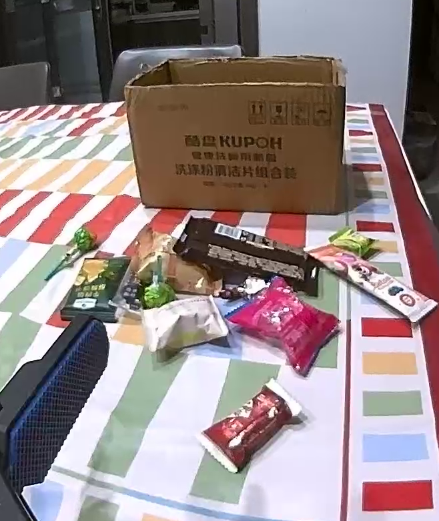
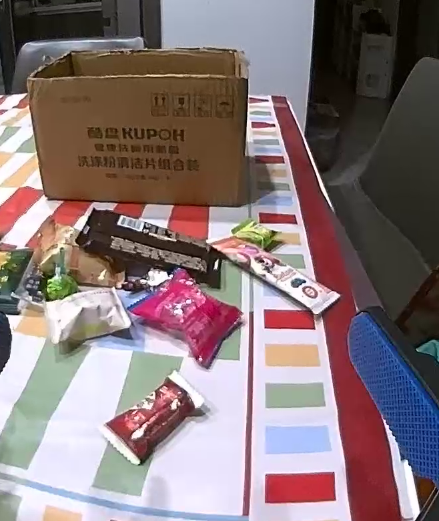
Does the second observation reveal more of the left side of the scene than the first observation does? no
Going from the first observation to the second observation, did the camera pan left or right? right
